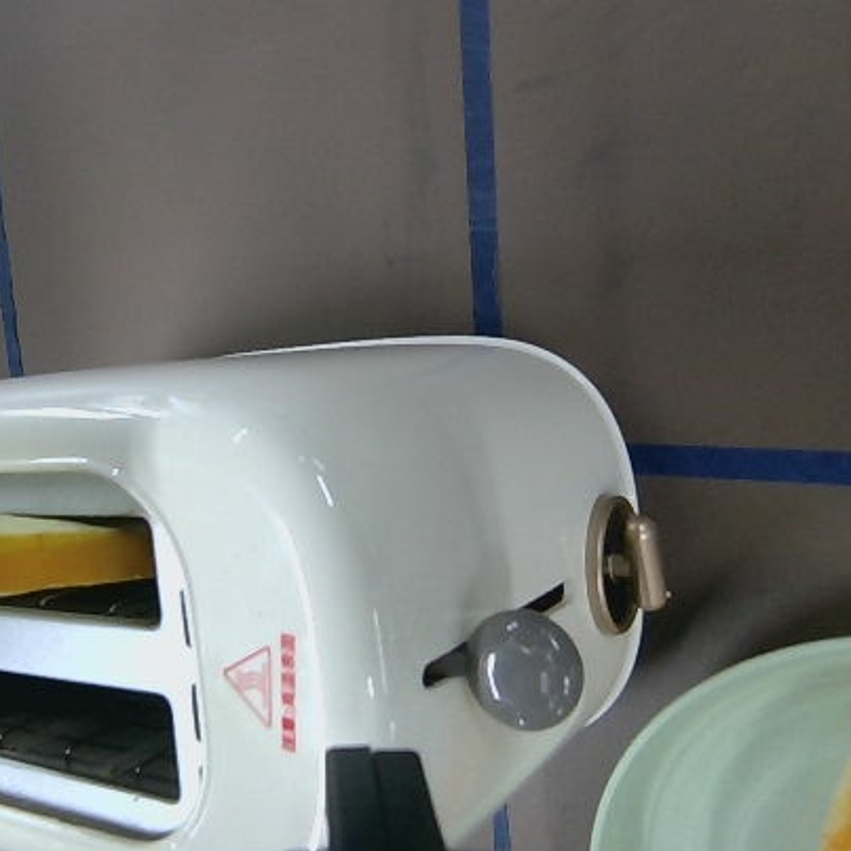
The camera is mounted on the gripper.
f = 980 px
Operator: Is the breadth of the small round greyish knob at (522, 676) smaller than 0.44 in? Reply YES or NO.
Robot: NO
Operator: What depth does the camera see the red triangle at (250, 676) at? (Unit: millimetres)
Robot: Approximately 202 mm.
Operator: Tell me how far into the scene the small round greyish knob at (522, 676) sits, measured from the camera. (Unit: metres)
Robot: It's 0.193 m away.
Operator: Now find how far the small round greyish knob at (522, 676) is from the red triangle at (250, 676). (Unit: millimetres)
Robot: About 55 mm, straight-line.
